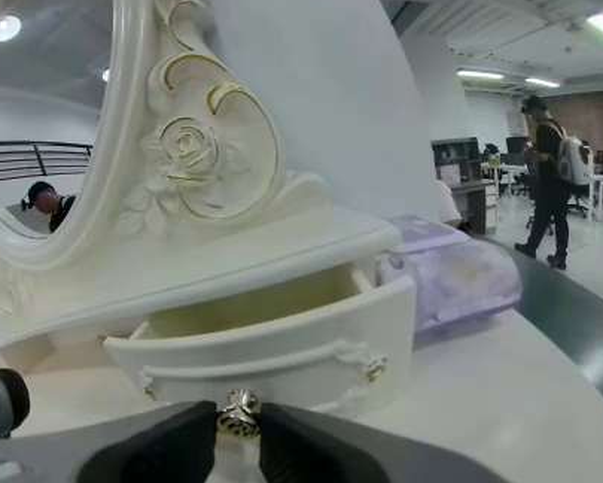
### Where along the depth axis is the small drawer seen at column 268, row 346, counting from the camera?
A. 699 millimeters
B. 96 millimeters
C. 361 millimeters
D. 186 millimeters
B.

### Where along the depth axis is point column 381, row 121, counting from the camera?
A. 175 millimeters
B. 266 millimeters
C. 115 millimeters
B.

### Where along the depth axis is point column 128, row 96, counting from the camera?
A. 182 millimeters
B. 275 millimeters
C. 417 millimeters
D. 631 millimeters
A.

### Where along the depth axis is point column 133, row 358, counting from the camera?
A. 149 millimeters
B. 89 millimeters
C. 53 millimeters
B.

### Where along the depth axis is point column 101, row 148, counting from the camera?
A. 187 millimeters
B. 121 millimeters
A.

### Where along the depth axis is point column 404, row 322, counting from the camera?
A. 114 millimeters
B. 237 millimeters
A.

